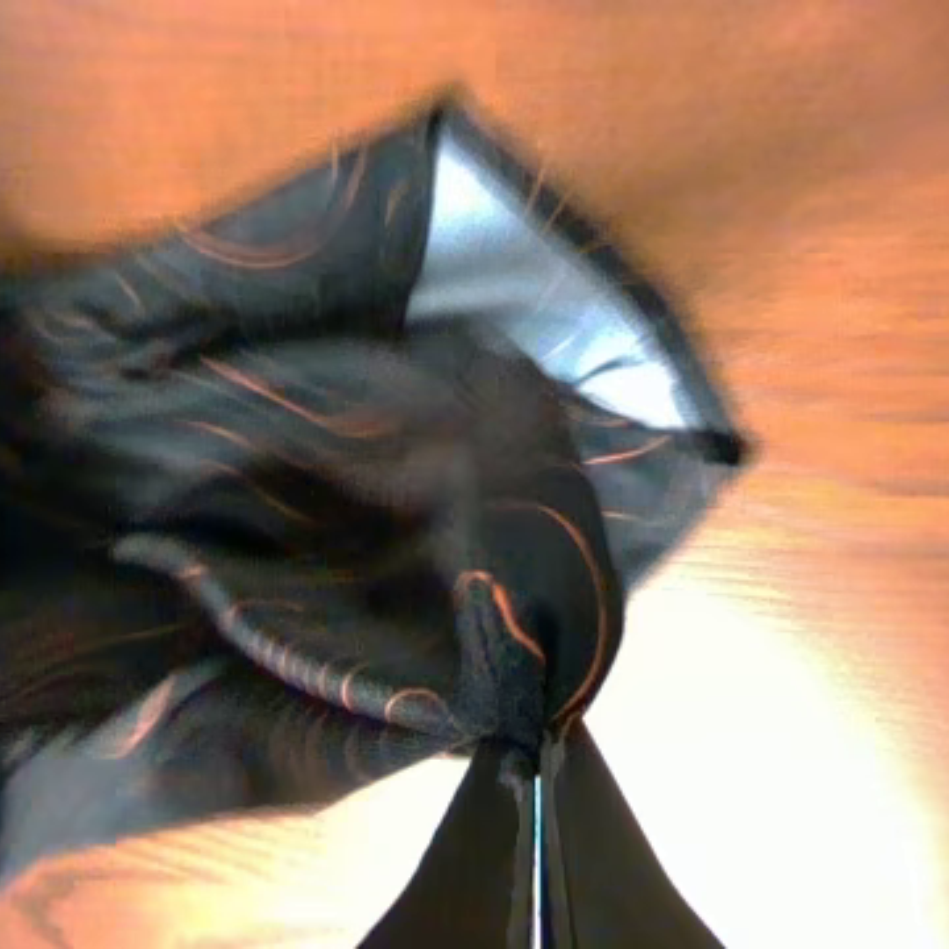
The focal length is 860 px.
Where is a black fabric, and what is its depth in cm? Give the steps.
Pixel: (172, 539)
Edges: (119, 255), (244, 808)
Size in pixels = sqrt((244 - 119)^2 + (808 - 255)^2) = 567 px
True size: about 25.3 cm
Distance = focal length * true size / size in pixels = 860 * 25.3 / 567 = 38.4 cm
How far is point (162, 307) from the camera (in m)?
0.38
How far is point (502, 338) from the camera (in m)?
0.34
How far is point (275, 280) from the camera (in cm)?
36.5
